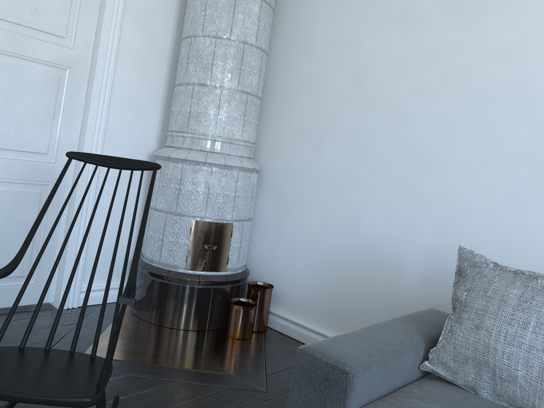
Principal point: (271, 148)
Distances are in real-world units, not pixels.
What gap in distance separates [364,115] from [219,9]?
1.14 meters

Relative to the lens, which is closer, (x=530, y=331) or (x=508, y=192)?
(x=530, y=331)

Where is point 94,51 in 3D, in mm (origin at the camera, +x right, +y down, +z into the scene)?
(-1128, -614, 2979)

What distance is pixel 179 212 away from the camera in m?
2.89

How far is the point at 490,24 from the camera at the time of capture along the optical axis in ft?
7.80

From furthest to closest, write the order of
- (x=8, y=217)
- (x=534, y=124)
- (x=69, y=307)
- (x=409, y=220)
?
(x=69, y=307), (x=8, y=217), (x=409, y=220), (x=534, y=124)

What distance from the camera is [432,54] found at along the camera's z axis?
257 cm

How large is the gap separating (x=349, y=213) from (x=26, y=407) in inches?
72.2

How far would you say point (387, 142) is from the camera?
2.69m

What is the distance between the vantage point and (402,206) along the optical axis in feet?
8.46

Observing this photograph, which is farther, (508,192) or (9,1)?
(9,1)

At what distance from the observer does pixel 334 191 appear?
290 cm

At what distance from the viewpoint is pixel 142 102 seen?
322cm

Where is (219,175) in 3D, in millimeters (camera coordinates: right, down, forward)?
(-326, 167, 2911)

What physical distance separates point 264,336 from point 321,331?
14.3 inches

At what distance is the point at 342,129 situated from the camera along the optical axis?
115 inches

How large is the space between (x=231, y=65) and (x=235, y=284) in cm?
140

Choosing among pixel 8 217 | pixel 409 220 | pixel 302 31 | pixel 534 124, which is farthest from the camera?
pixel 302 31

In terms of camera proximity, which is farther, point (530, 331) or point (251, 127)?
point (251, 127)

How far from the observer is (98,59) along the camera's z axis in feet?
9.66

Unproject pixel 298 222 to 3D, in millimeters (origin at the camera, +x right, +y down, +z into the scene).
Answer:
(172, 488, 3061)

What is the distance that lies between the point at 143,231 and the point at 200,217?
3.71ft

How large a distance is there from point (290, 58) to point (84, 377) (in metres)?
2.42
